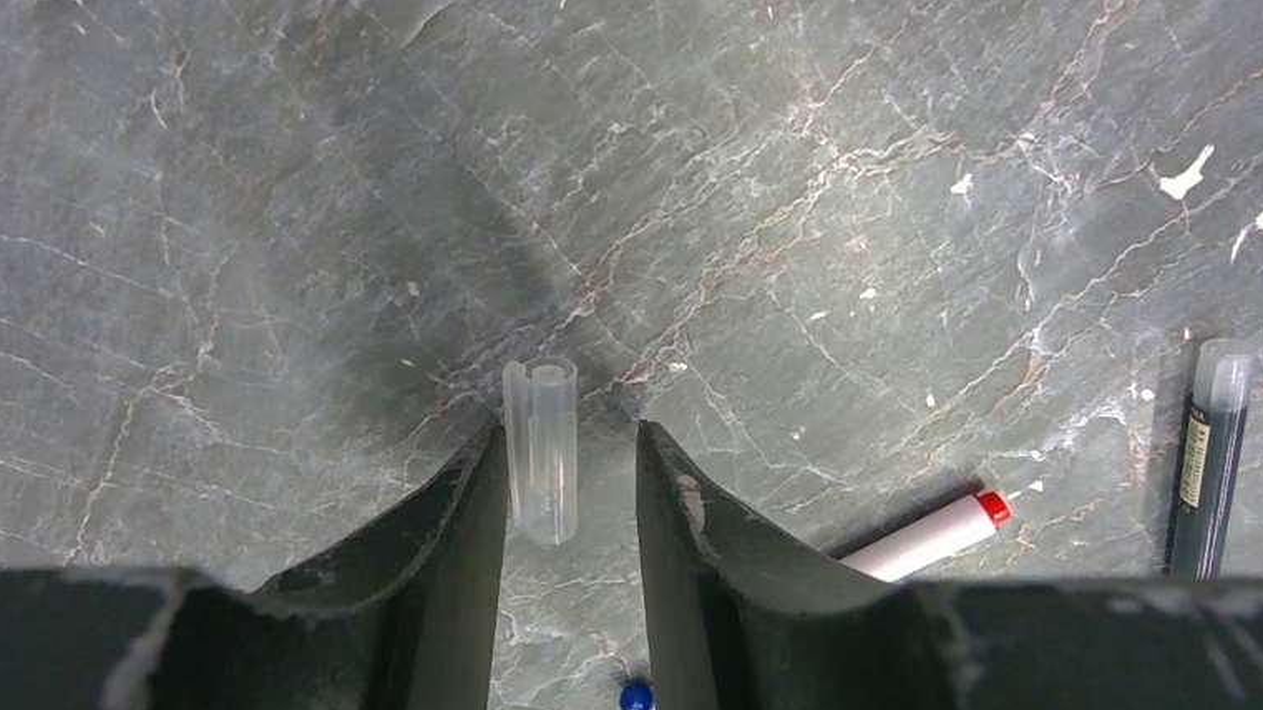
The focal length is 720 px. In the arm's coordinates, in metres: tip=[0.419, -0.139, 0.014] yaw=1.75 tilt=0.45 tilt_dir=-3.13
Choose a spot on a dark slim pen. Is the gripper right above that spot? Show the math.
Dark slim pen: pixel (1225, 355)
Going straight down, the gripper lands at: (569, 432)
Gap right in the image ≈ 0.146 m
Gap up in the image ≈ 0.010 m
Image right, in the arm's axes = (cos(yaw), sin(yaw)) = (cos(1.75), sin(1.75)) = (-0.178, 0.984)
Image up, in the arm's axes = (-sin(yaw), cos(yaw)) = (-0.984, -0.178)
Move = gap right * image right + gap up * image up = 0.146 * (-0.178, 0.984) + 0.010 * (-0.984, -0.178) = (-0.036, 0.142) m
New position = tip + move = (0.419, -0.139) + (-0.036, 0.142) = (0.383, 0.003) m
Length of the move = sqrt((-0.036)^2 + 0.142^2) = 0.146 m
Lined up (within 0.02 m)? 0.146 >= 0.02, so no
